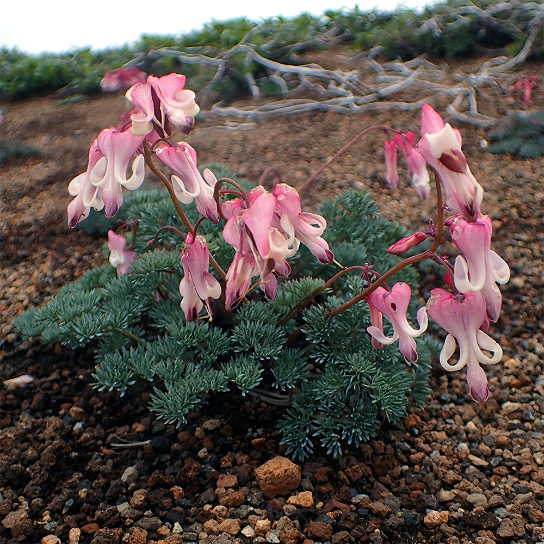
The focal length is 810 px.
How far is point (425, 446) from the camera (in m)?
0.213
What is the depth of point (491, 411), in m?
0.231
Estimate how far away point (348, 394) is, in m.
0.204
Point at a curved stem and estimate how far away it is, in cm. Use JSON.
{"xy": [403, 262], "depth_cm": 16.8}
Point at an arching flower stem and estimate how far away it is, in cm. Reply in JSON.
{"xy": [177, 204], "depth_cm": 18.5}
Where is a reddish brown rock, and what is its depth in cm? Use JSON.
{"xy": [278, 477], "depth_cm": 19.5}
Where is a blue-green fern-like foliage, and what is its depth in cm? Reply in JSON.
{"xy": [250, 332], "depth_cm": 20.7}
